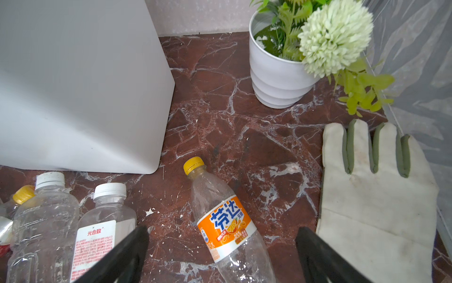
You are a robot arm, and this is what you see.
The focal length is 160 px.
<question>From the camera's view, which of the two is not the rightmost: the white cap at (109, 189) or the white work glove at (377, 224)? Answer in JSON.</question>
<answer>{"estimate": "the white cap"}</answer>
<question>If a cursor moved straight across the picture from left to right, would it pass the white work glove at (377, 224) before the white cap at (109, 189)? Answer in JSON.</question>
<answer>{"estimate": "no"}</answer>
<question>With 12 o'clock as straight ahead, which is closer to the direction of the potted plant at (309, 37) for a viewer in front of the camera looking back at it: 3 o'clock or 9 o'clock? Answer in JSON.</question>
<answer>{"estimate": "9 o'clock"}</answer>
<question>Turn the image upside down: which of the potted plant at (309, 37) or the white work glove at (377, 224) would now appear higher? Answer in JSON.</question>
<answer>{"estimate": "the white work glove"}</answer>
